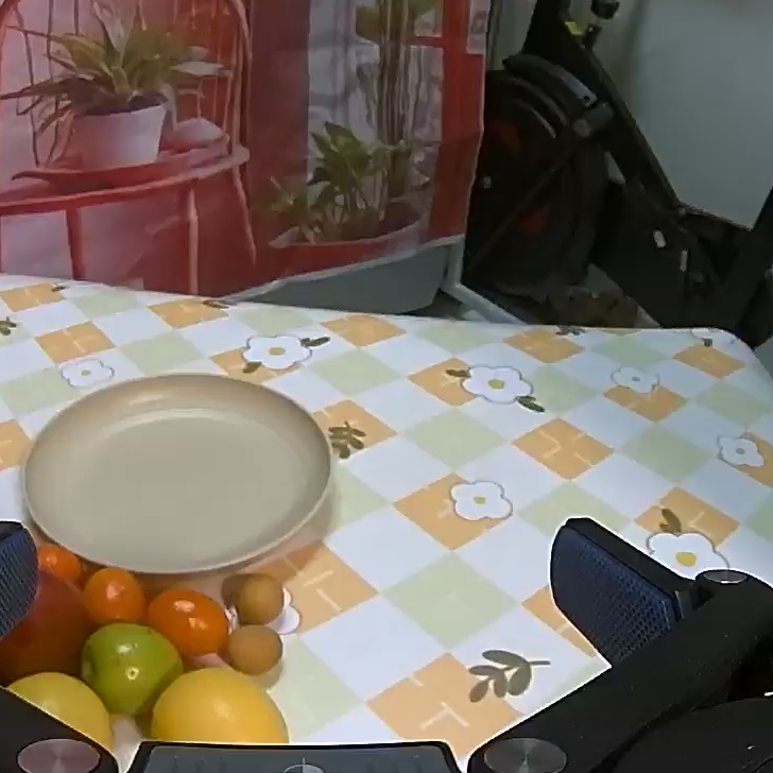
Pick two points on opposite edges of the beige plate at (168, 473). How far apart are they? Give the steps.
Real size: about 19.6 cm
Edge pixels: (23, 473), (331, 473)
Size in pixels = 331 - 23 = 308 px
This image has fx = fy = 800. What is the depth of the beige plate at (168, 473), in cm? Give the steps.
Distance from the camera = focal length * real size / size in pixels = 800 * 19.6 / 308 = 50.9 cm
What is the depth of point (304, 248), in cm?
138.6
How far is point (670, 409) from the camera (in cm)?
57.8
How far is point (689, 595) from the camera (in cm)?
8.8
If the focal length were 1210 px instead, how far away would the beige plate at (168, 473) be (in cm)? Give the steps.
Distance from the camera = focal length * real size / size in pixels = 1210 * 19.6 / 308 = 77.0 cm
